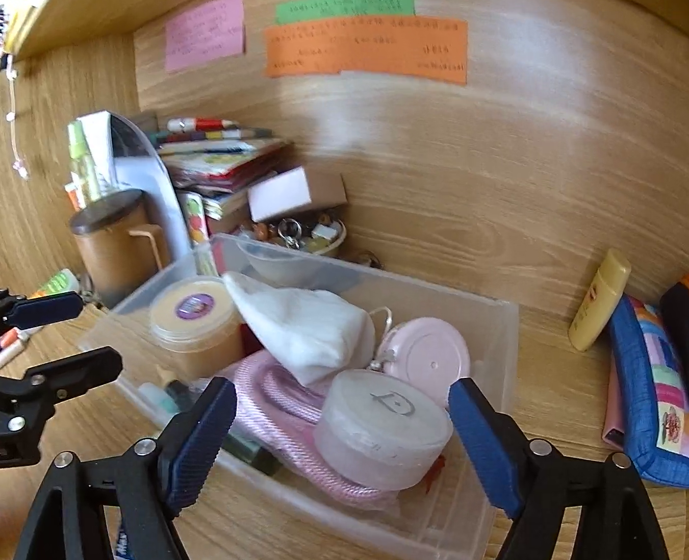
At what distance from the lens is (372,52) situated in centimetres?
23.9

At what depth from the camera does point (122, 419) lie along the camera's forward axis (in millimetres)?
187

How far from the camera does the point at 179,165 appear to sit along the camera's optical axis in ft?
0.85

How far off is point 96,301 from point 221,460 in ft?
1.05

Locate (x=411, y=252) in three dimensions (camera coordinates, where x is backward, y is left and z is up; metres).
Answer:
(-0.335, -0.072, 0.030)

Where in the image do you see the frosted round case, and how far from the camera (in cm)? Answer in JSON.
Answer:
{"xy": [384, 429], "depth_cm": 12.1}

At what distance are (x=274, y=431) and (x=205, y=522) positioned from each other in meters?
0.09

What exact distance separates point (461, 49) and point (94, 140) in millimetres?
364

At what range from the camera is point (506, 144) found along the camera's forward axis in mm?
237

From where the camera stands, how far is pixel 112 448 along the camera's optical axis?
16.4 centimetres

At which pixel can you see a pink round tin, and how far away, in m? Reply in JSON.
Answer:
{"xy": [427, 352], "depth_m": 0.183}

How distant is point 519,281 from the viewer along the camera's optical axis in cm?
29.5

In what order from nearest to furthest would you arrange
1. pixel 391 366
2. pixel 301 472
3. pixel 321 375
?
pixel 301 472
pixel 321 375
pixel 391 366

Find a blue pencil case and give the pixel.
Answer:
(652, 390)

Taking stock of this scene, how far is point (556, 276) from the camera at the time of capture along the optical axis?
0.27m

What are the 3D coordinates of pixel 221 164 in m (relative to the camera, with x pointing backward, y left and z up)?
(-0.254, 0.110, 0.105)

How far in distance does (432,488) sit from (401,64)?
0.34 meters

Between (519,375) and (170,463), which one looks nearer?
(170,463)

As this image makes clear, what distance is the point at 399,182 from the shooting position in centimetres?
30.3

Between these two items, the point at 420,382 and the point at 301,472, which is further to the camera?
the point at 420,382

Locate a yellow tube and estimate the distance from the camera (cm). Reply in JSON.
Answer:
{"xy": [598, 298], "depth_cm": 21.9}
